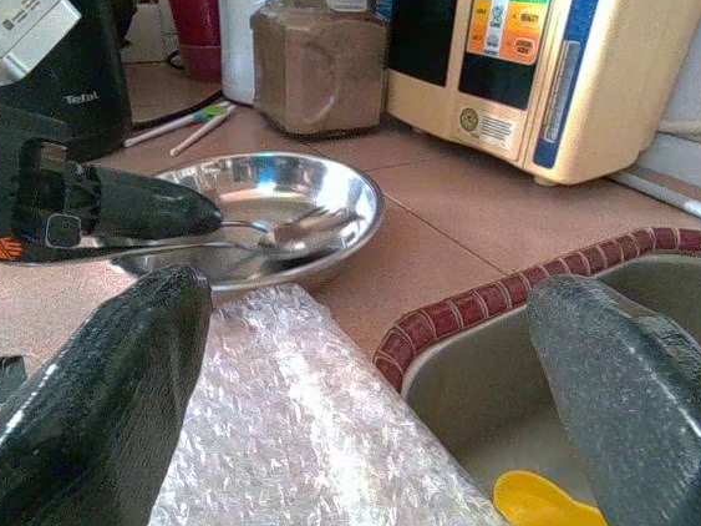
Pixel [161, 299] — depth (m)?

0.080 metres

Need the closer of pixel [141, 455] and pixel [233, 325] to the camera.

Pixel [141, 455]

Pixel [579, 395] is how far from the camera (m)?

0.082 metres

